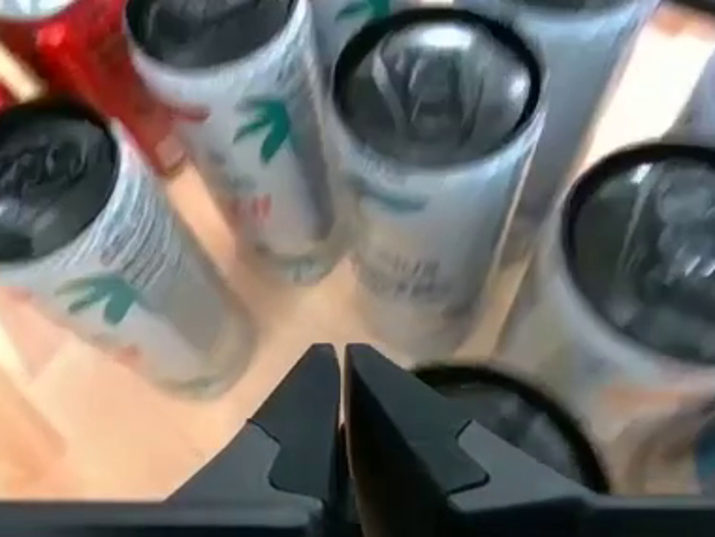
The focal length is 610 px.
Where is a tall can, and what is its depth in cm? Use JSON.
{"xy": [59, 217], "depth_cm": 16.0}
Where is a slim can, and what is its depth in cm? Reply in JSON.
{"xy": [217, 2], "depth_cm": 18.0}
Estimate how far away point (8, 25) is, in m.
0.245
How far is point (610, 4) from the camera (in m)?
0.157
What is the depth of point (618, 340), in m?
0.125
